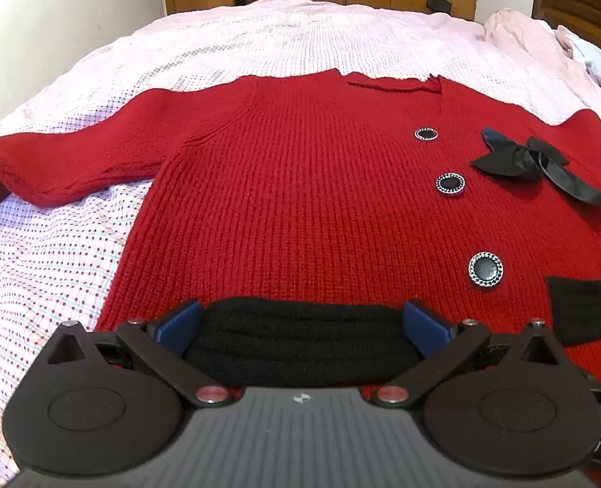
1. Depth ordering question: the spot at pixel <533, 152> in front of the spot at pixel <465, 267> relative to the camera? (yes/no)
No
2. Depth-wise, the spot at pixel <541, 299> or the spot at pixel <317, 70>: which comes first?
I'd say the spot at pixel <541, 299>.
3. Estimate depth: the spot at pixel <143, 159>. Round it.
Somewhere near 0.22 m.
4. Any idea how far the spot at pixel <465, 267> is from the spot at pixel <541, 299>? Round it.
Approximately 0.05 m.
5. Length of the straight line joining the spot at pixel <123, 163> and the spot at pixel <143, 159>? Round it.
0.02 m or so.
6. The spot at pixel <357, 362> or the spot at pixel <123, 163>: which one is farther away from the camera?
Looks like the spot at pixel <123, 163>.
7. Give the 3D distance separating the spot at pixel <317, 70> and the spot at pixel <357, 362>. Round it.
Around 0.38 m, point to point.
